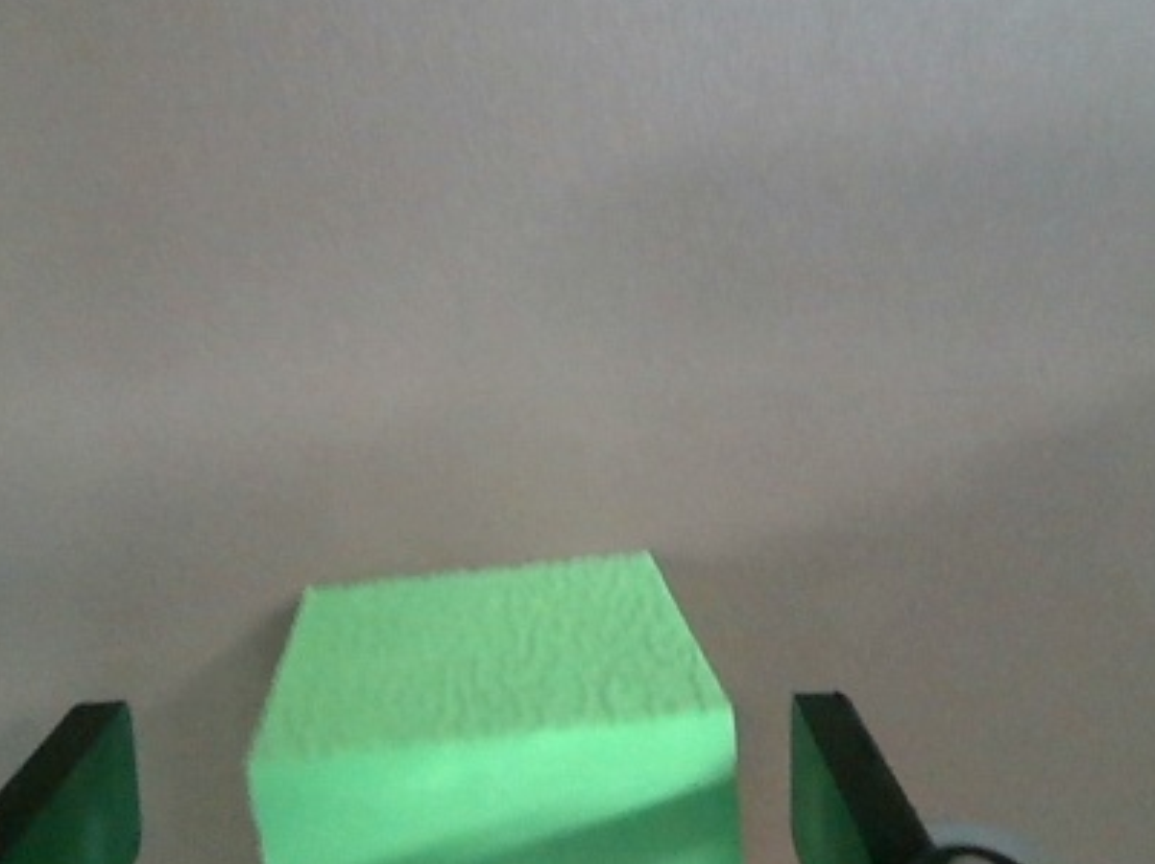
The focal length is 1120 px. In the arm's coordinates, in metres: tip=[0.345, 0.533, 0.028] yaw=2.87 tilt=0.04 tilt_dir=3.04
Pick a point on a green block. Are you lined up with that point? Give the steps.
Green block: at (491, 767)
Where the gripper would land: (469, 712)
Error right in the picture ≈ 0.003 m
Error up in the picture ≈ 0.008 m (measured in the arm's xy plane; from this camera angle, the point appears below the landing spot)
Picture right, in the arm's axes = (cos(yaw), sin(yaw)) = (cos(2.87), sin(2.87)) = (-0.963, 0.268)
Picture up, in the arm's axes = (-sin(yaw), cos(yaw)) = (-0.268, -0.963)
Move = error right · picture right + error up · picture up = 0.003 · (-0.963, 0.268) + 0.008 · (-0.268, -0.963) = (-0.005, -0.007) m
Goal = tip + move = (0.345, 0.533) + (-0.005, -0.007) = (0.340, 0.526) m
Length of the move = √((-0.005)² + (-0.007)²) = 0.009 m
Lined up (within 0.02 m)? 0.009 < 0.02, so yes
